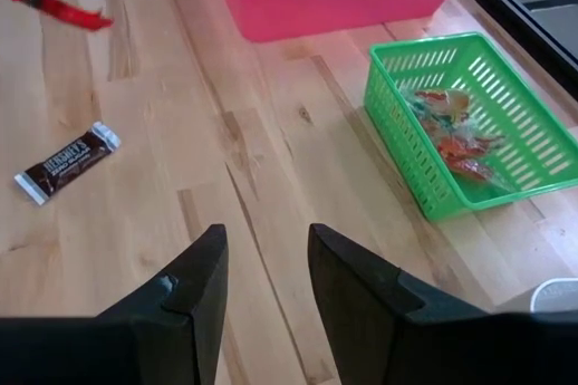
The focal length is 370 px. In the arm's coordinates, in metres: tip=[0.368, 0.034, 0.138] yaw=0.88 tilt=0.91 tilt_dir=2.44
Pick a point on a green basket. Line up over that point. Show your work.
Green basket: at (542, 162)
Spot straight below the gripper: (253, 329)
Offset right in the picture: about 0.223 m
Offset up in the picture: about 0.117 m
Picture right, in the arm's axes = (cos(yaw), sin(yaw)) = (cos(0.88), sin(0.88)) = (0.637, 0.771)
Picture up, in the arm's axes = (-sin(yaw), cos(yaw)) = (-0.771, 0.637)
Move = offset right * picture right + offset up * picture up = 0.223 * (0.637, 0.771) + 0.117 * (-0.771, 0.637) = (0.052, 0.246) m
Target = tip + move = (0.368, 0.034) + (0.052, 0.246) = (0.420, 0.280) m
Distance to move = sqrt(0.052^2 + 0.246^2) = 0.251 m
Lined up before moving (within 0.02 m)? 0.251 >= 0.02, so no
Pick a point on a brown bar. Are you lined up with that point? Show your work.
Brown bar: at (51, 173)
Spot straight below the gripper: (253, 329)
Offset right in the picture: about -0.151 m
Offset up in the picture: about 0.105 m
Picture right, in the arm's axes = (cos(yaw), sin(yaw)) = (cos(0.88), sin(0.88)) = (0.637, 0.771)
Picture up, in the arm's axes = (-sin(yaw), cos(yaw)) = (-0.771, 0.637)
Move = offset right * picture right + offset up * picture up = -0.151 * (0.637, 0.771) + 0.105 * (-0.771, 0.637) = (-0.177, -0.050) m
Target = tip + move = (0.368, 0.034) + (-0.177, -0.050) = (0.191, -0.016) m
Distance to move = sqrt((-0.177)^2 + (-0.050)^2) = 0.184 m
Lined up (within 0.02 m)? 0.184 >= 0.02, so no
